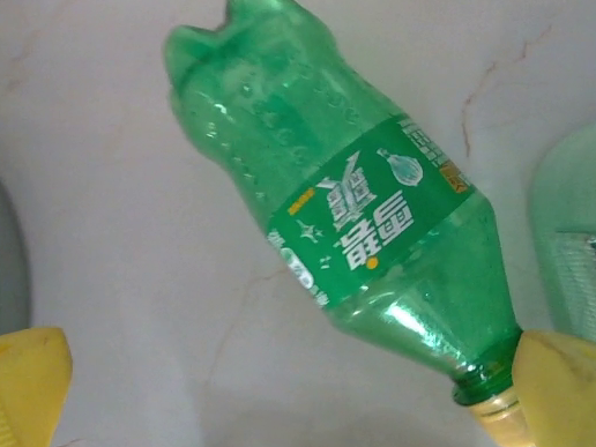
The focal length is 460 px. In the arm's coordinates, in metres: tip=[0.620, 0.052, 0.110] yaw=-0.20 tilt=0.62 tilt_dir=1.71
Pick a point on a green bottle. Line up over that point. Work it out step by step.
Green bottle: pixel (347, 223)
Going straight down, the gripper lands at: (324, 321)
Gap right in the picture ≈ 0.008 m
Gap up in the picture ≈ 0.027 m
Picture right, in the arm's axes = (cos(yaw), sin(yaw)) = (cos(-0.20), sin(-0.20)) = (0.980, -0.199)
Picture up, in the arm's axes = (-sin(yaw), cos(yaw)) = (0.199, 0.980)
Move = gap right × picture right + gap up × picture up = 0.008 × (0.980, -0.199) + 0.027 × (0.199, 0.980) = (0.013, 0.025) m
Goal = tip + move = (0.620, 0.052) + (0.013, 0.025) = (0.633, 0.077) m
Length of the move = √(0.013² + 0.025²) = 0.028 m
Lined up before the move (within 0.02 m)? 0.028 ≥ 0.02, so no
